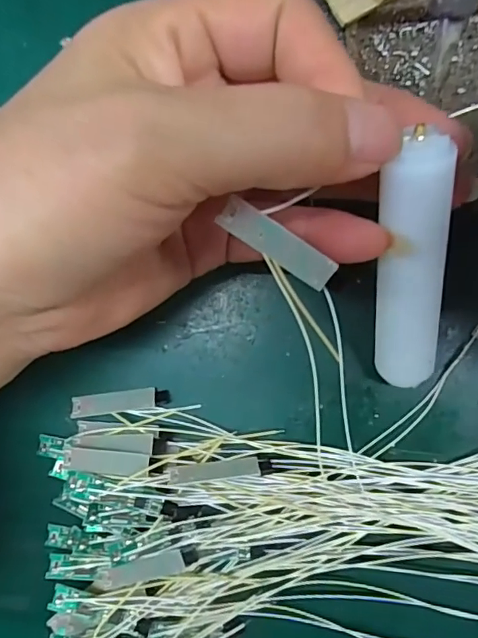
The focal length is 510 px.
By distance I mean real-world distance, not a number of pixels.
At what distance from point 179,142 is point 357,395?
0.420ft

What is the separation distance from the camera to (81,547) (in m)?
0.186

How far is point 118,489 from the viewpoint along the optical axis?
0.577 feet

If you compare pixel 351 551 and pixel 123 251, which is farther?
pixel 351 551

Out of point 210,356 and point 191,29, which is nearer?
point 191,29

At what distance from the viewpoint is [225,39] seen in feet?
0.405

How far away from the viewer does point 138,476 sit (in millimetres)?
177

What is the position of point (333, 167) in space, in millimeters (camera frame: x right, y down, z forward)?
(20, -32, 106)

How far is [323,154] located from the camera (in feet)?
0.338

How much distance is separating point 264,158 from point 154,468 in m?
0.121

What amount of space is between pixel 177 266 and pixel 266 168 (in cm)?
5.7

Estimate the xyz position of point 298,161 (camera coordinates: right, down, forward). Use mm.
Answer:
(12, -32, 102)

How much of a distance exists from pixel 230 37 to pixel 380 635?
20.5 centimetres

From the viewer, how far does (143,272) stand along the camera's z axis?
0.142 m

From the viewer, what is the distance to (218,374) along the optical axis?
19.4 centimetres

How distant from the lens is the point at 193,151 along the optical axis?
0.095 metres

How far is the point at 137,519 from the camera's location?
18.1cm

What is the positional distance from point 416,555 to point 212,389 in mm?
94

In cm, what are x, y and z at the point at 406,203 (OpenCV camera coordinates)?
(4.1, -2.8, 12.4)

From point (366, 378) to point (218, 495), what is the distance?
0.229 ft
